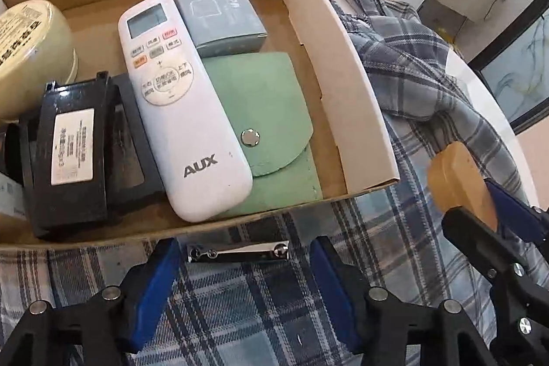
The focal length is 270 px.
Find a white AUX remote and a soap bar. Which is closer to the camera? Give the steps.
White AUX remote: at (180, 107), depth: about 12.4 cm
Soap bar: at (459, 177), depth: about 10.0 cm
Comparison: 10.0 < 12.4
Answer: soap bar
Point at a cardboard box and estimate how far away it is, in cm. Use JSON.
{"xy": [337, 60], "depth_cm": 14.4}
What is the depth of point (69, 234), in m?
0.093
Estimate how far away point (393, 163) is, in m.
0.116
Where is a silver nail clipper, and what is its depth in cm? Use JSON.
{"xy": [238, 251], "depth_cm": 12.5}
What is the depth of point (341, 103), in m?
0.147
